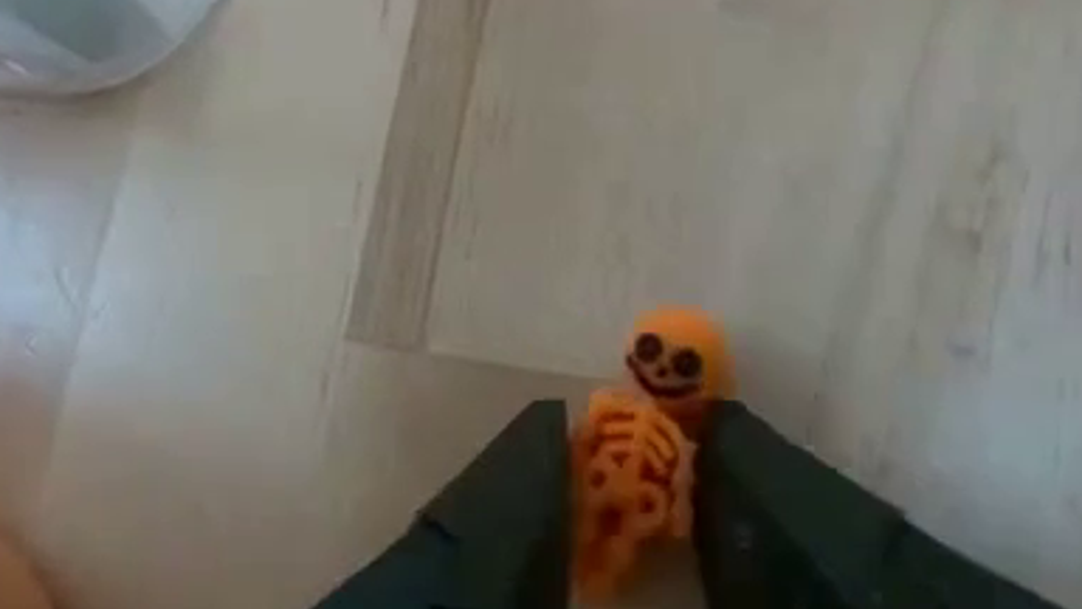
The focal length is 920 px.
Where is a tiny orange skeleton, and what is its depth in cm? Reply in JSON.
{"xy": [635, 441], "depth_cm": 9.6}
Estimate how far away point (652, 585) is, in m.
0.101
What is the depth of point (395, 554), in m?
0.069
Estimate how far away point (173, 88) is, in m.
0.132
